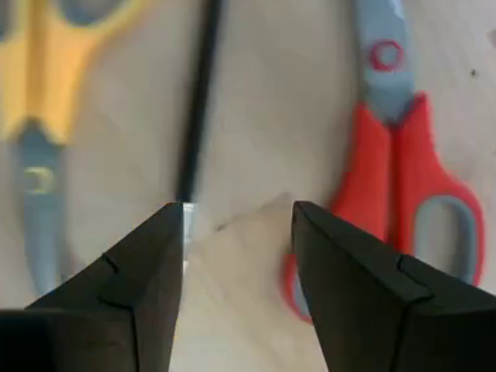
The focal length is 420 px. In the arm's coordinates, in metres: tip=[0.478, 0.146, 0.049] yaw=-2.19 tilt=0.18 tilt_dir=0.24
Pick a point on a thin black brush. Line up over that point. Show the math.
Thin black brush: at (199, 80)
Spot straight below the gripper: (253, 169)
Gap right in the picture ≈ -0.020 m
Gap up in the picture ≈ 0.034 m
Picture right, in the arm's axes = (cos(yaw), sin(yaw)) = (cos(-2.19), sin(-2.19)) = (-0.580, -0.814)
Picture up, in the arm's axes = (-sin(yaw), cos(yaw)) = (0.814, -0.580)
Move = gap right × picture right + gap up × picture up = -0.020 × (-0.580, -0.814) + 0.034 × (0.814, -0.580) = (0.039, -0.003) m
New position = tip + move = (0.478, 0.146) + (0.039, -0.003) = (0.517, 0.143) m
Length of the move = √(0.039² + (-0.003)²) = 0.039 m
Lined up before the move (within 0.02 m)? 0.039 ≥ 0.02, so no
